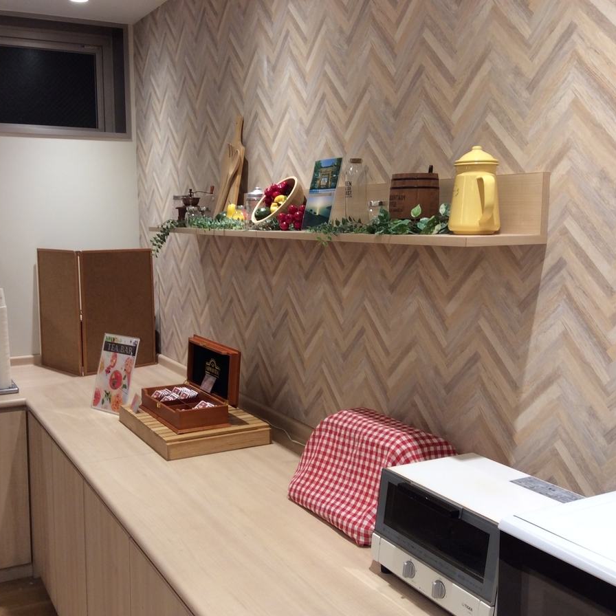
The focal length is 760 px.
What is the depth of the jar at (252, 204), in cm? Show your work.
Endpoints: (262, 190), (246, 215)
Real span ≈ 10.5 cm
Apparent span = √((262 − 246)² + (215 − 190)²) = 30 px
Depth = focal length × real span / apparent span = 760 × 10.5 / 30 = 266.0 cm
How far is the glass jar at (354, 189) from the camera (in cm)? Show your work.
Endpoints: (355, 158), (356, 220)
Real span ≈ 18.0 cm
Apparent span = √((356 − 355)² + (220 − 158)²) = 62 px
Depth = focal length × real span / apparent span = 760 × 18.0 / 62 = 220.6 cm
